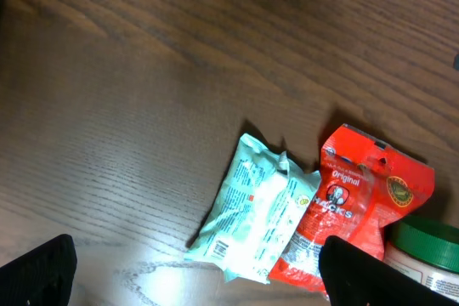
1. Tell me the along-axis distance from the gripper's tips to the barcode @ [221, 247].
117 mm.
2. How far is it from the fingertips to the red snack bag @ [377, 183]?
213 mm.
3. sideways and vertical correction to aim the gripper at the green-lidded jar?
Right by 192 mm; down by 101 mm.
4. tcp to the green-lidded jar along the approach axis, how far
98 mm.
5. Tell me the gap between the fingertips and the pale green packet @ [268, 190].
155 mm.
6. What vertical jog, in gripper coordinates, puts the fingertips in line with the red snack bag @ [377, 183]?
Down by 55 mm.
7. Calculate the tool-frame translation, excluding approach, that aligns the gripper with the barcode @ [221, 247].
Right by 24 mm; down by 115 mm.
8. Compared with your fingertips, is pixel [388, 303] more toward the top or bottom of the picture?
Bottom.
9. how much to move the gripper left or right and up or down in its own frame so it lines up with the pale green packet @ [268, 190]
Right by 62 mm; down by 61 mm.
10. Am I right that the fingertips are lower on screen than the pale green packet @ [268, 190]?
Yes.
